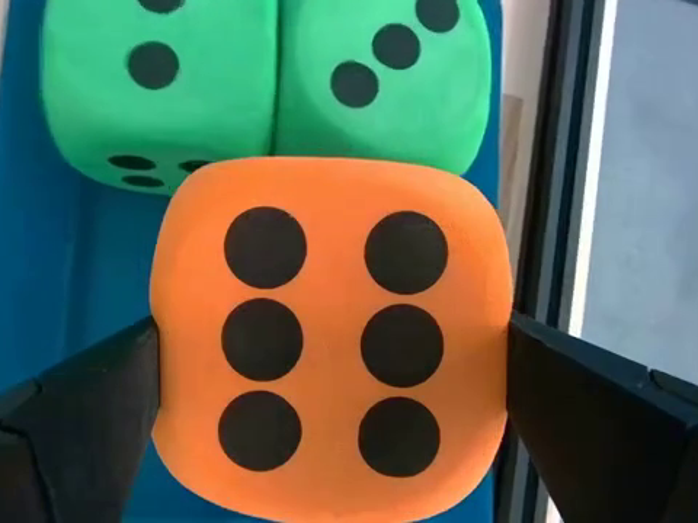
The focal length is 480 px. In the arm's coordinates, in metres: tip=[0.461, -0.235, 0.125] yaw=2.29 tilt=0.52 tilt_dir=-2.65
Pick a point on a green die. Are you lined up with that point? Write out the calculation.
Green die: pixel (159, 66)
Spot straight below the gripper: (339, 338)
Offset right in the picture ≈ -0.051 m
Offset up in the picture ≈ 0.087 m
Picture right, in the arm's axes = (cos(yaw), sin(yaw)) = (cos(2.29), sin(2.29)) = (-0.659, 0.752)
Picture up, in the arm's axes = (-sin(yaw), cos(yaw)) = (-0.752, -0.659)
Move = offset right * picture right + offset up * picture up = -0.051 * (-0.659, 0.752) + 0.087 * (-0.752, -0.659) = (-0.032, -0.096) m
New position = tip + move = (0.461, -0.235) + (-0.032, -0.096) = (0.429, -0.331) m
Length of the move = sqrt((-0.032)^2 + (-0.096)^2) = 0.101 m
Lined up (within 0.02 m)? 0.101 >= 0.02, so no
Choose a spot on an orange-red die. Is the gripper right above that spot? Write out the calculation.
Orange-red die: pixel (330, 273)
Spot straight below the gripper: (339, 338)
Offset right in the picture ≈ -0.004 m
Offset up in the picture ≈ 0.013 m
Picture right, in the arm's axes = (cos(yaw), sin(yaw)) = (cos(2.29), sin(2.29)) = (-0.659, 0.752)
Picture up, in the arm's axes = (-sin(yaw), cos(yaw)) = (-0.752, -0.659)
Move = offset right * picture right + offset up * picture up = -0.004 * (-0.659, 0.752) + 0.013 * (-0.752, -0.659) = (-0.007, -0.012) m
New position = tip + move = (0.461, -0.235) + (-0.007, -0.012) = (0.454, -0.247) m
Length of the move = sqrt((-0.007)^2 + (-0.012)^2) = 0.014 m
Lined up (within 0.02 m)? 0.014 < 0.02, so yes
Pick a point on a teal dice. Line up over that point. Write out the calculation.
Teal dice: pixel (191, 82)
Spot straight below the gripper: (339, 338)
Offset right in the picture ≈ -0.040 m
Offset up in the picture ≈ 0.083 m
Picture right, in the arm's axes = (cos(yaw), sin(yaw)) = (cos(2.29), sin(2.29)) = (-0.659, 0.752)
Picture up, in the arm's axes = (-sin(yaw), cos(yaw)) = (-0.752, -0.659)
Move = offset right * picture right + offset up * picture up = -0.040 * (-0.659, 0.752) + 0.083 * (-0.752, -0.659) = (-0.036, -0.085) m
New position = tip + move = (0.461, -0.235) + (-0.036, -0.085) = (0.425, -0.320) m
Length of the move = sqrt((-0.036)^2 + (-0.085)^2) = 0.092 m
Lined up before moving (within 0.02 m)? 0.092 >= 0.02, so no
